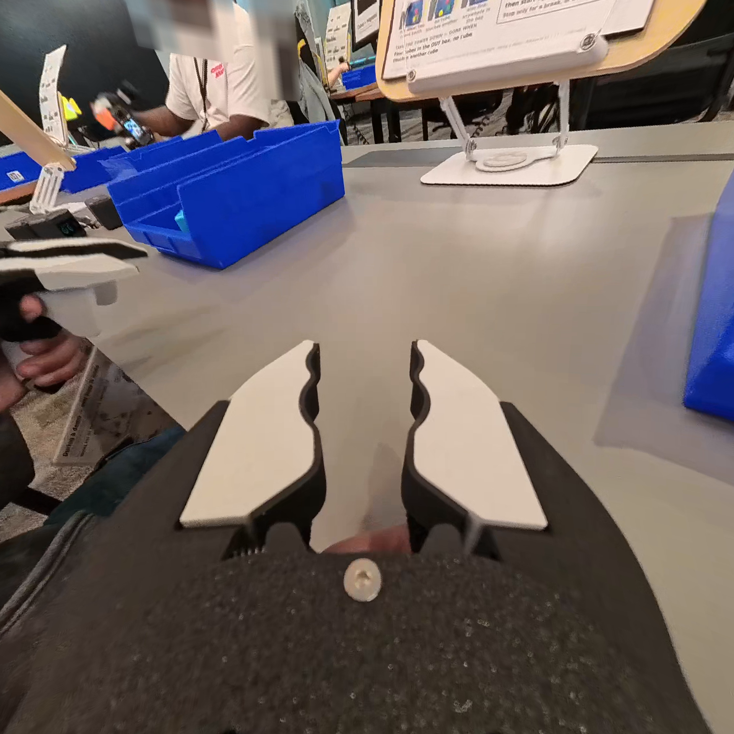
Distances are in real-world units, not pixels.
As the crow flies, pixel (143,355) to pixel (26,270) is 0.107 metres.
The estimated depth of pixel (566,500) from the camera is 0.065 metres.
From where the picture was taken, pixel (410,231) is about 0.384 metres away.
